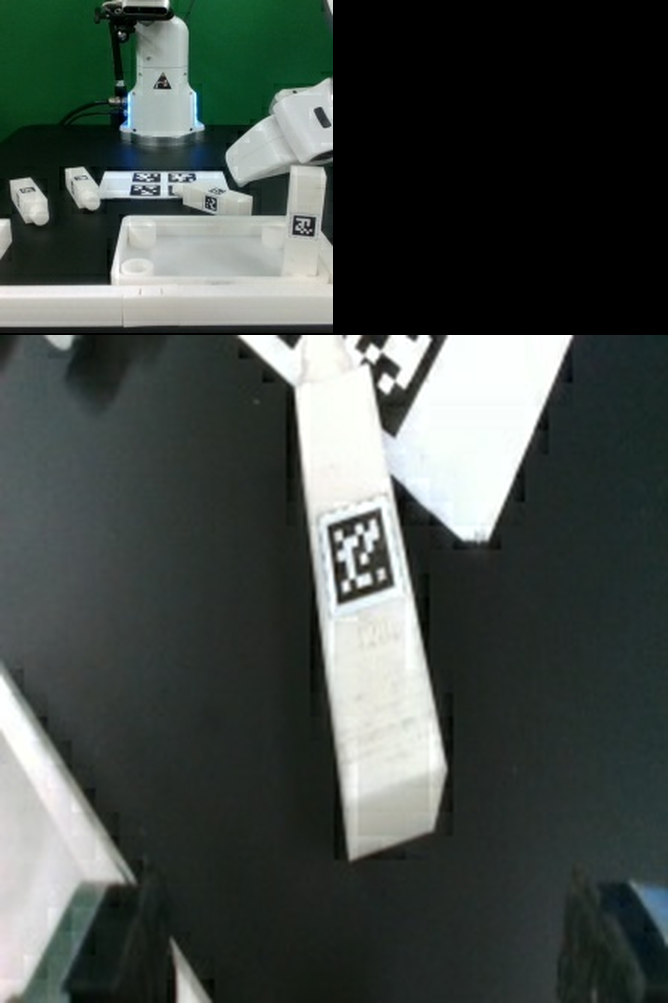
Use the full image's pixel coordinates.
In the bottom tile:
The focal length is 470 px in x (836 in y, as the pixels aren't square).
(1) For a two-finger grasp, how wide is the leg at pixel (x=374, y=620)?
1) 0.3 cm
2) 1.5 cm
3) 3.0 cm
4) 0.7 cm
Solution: 3
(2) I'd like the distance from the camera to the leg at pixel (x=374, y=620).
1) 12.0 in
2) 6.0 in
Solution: 2
